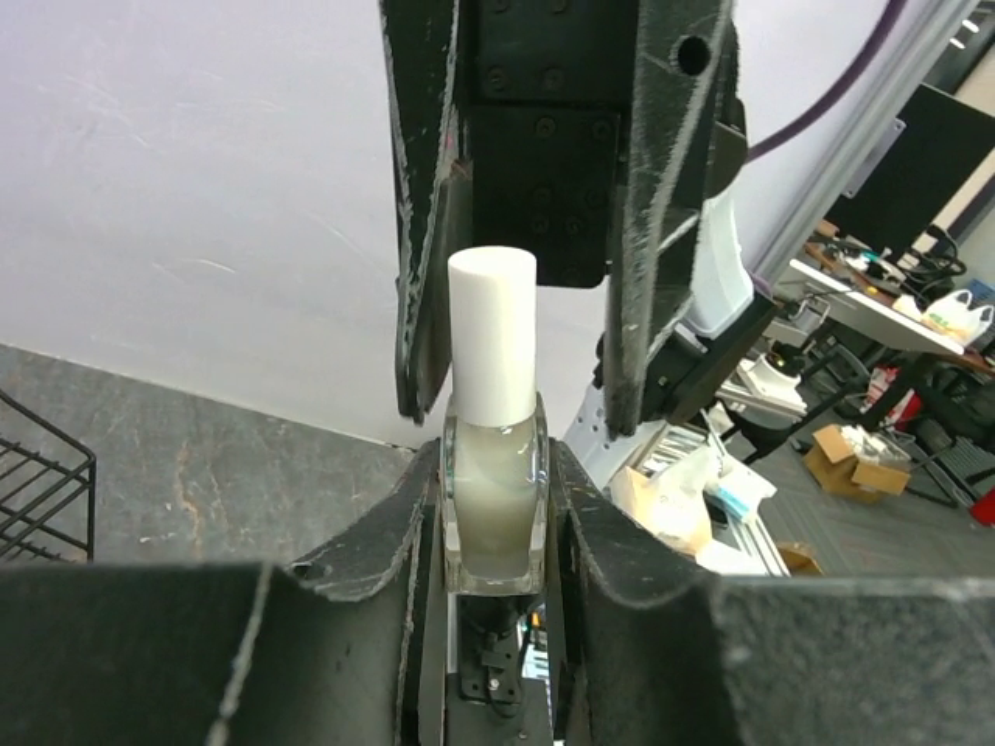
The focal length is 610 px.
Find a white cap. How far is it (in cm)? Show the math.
Location: (492, 278)
Edges: (492, 247), (492, 426)
Span in the image = 426 - 247 = 179 px
Physical span ≈ 3.1 cm
Depth = focal length × physical span / span in the image = 610 × 3.1 / 179 = 10.6 cm
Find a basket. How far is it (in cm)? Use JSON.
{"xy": [59, 521], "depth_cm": 59.5}
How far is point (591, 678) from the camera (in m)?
0.071
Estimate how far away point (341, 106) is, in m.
0.660
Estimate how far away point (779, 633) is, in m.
0.033
